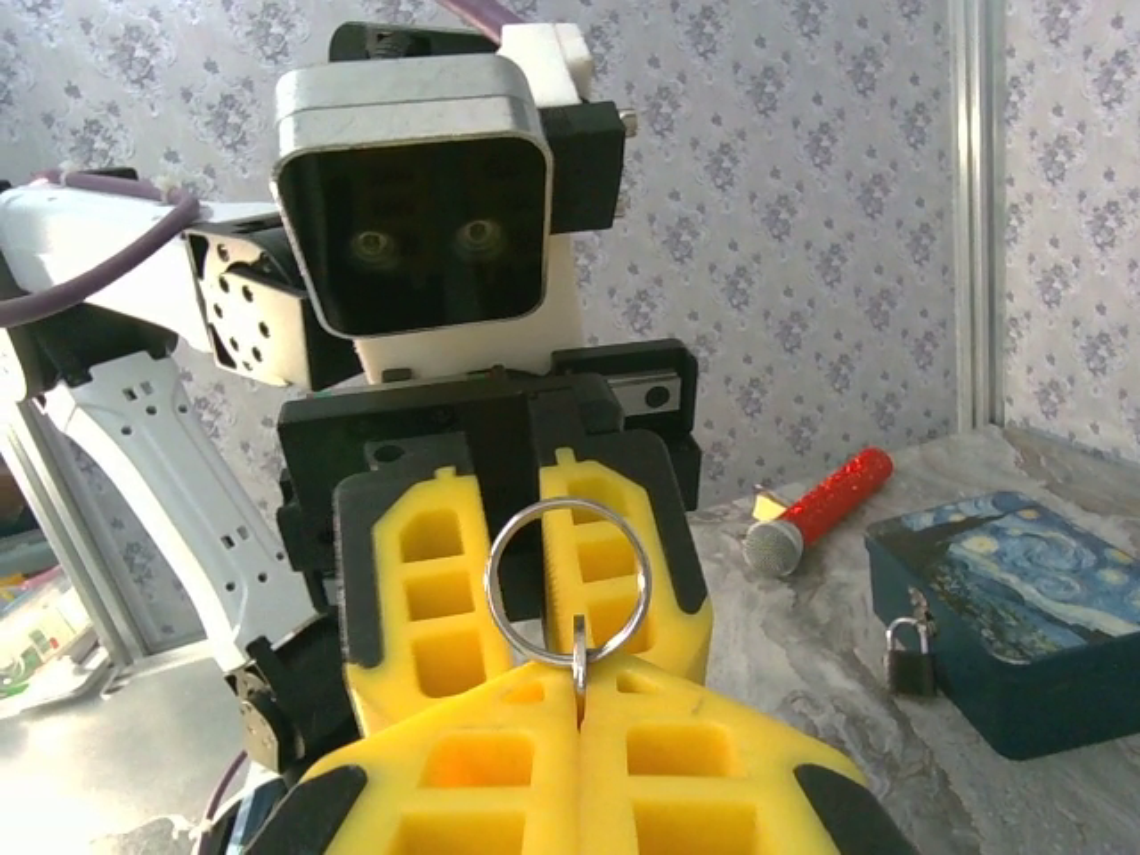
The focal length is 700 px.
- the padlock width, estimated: 3.0 centimeters
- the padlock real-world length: 5.2 centimeters
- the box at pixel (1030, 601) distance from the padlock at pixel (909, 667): 8.9 centimeters
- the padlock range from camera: 46.9 centimeters
